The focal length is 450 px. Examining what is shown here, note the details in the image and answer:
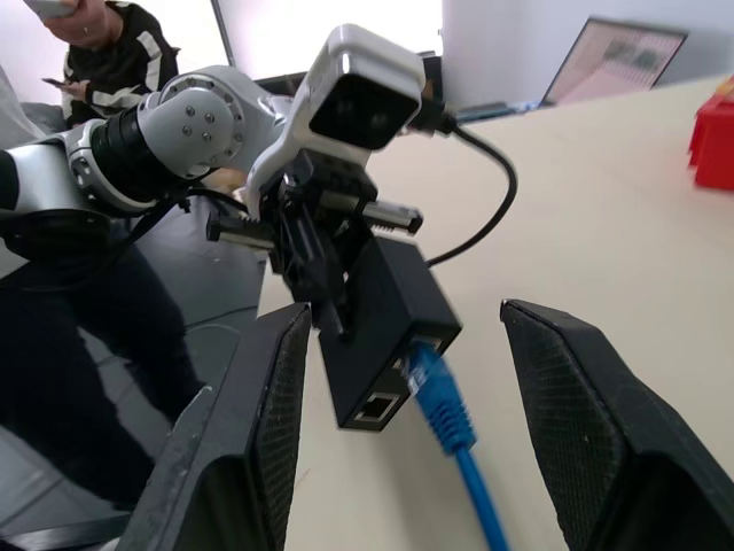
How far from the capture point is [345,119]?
0.625 ft

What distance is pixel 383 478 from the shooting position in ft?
0.850

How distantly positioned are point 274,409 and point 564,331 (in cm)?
5.0

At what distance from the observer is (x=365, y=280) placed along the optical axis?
0.166 metres

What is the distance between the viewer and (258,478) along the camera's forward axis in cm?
6.0

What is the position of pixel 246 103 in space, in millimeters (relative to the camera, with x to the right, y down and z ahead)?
(-70, -102, 271)

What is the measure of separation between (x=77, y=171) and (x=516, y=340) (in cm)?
28.4

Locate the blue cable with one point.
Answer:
[442, 397]

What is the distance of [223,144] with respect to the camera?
0.277 meters

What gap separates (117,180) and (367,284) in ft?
0.660

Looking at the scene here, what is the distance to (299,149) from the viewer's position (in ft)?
0.690

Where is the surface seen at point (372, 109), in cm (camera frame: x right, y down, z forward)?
(0.4, -6.8, 18.6)

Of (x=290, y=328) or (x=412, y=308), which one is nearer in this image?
(x=290, y=328)

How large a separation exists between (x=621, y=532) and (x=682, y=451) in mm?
16

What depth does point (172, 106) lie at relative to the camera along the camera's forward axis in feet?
0.864

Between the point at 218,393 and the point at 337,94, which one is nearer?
the point at 218,393

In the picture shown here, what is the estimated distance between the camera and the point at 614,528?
0.064m

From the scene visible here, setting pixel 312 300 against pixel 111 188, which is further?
pixel 111 188
